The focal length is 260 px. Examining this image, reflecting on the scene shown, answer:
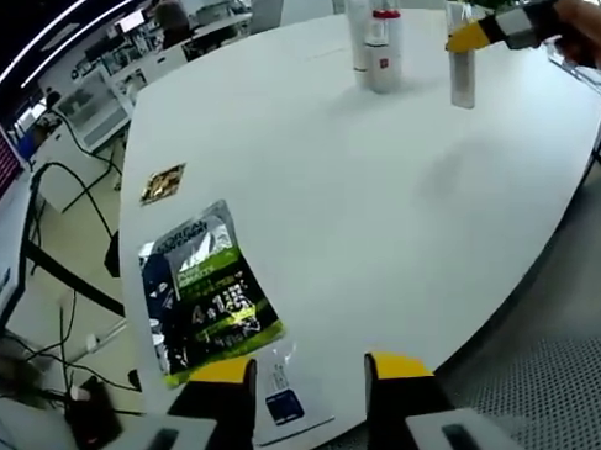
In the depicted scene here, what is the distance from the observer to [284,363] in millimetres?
166

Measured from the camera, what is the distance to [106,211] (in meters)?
1.61

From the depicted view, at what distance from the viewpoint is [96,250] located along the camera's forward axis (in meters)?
1.38

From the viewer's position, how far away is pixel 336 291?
19.0cm

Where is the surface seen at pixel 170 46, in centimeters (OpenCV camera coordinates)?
(-114.4, -157.5, 166.7)

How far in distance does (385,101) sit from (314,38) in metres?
0.50

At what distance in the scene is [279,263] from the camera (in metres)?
0.21

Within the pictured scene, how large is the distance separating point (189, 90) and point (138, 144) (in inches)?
8.77

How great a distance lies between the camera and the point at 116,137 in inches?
55.23

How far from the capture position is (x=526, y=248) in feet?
0.55

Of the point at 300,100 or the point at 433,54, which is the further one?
the point at 433,54

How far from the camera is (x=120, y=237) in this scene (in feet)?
0.94

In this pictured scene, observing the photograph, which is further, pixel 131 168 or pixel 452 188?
pixel 131 168

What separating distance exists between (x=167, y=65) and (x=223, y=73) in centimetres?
175.0

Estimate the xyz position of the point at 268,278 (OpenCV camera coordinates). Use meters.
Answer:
(-0.026, 0.043, 0.209)

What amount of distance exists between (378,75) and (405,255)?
0.931 feet

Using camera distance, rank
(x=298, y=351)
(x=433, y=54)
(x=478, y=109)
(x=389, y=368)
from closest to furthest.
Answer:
(x=389, y=368)
(x=298, y=351)
(x=478, y=109)
(x=433, y=54)

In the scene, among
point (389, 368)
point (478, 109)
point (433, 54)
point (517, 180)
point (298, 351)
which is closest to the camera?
point (389, 368)

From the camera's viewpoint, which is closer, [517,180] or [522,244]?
[522,244]

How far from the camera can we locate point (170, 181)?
0.33m

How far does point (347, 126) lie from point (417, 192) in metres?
0.14

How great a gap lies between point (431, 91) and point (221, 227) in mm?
371

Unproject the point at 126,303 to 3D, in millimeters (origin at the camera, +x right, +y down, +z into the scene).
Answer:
(-187, 81, 223)
